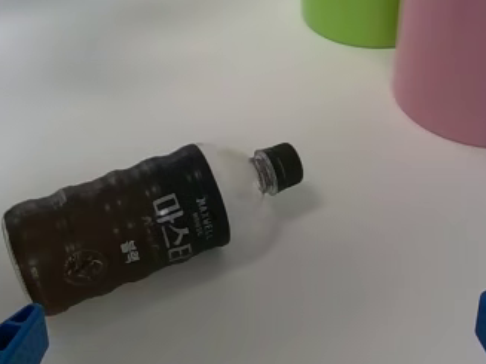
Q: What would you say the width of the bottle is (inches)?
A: 2.6
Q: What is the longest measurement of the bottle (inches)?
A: 7.2
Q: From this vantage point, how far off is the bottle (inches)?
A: 12.7
